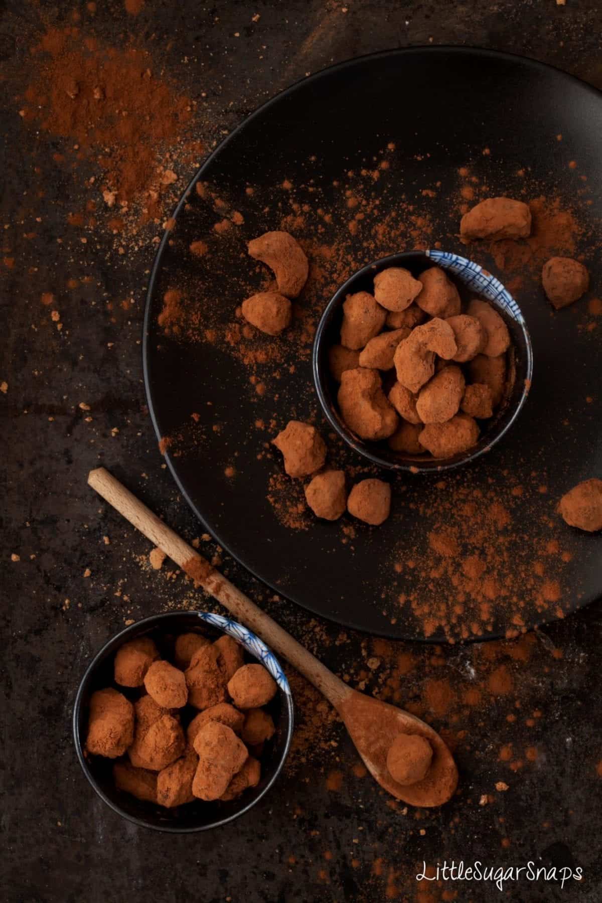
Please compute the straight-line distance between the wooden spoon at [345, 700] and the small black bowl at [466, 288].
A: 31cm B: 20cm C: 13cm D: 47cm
B
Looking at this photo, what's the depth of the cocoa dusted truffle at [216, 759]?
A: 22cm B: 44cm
B
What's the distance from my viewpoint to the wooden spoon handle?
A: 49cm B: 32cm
A
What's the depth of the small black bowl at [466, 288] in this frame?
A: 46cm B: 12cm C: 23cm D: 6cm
A
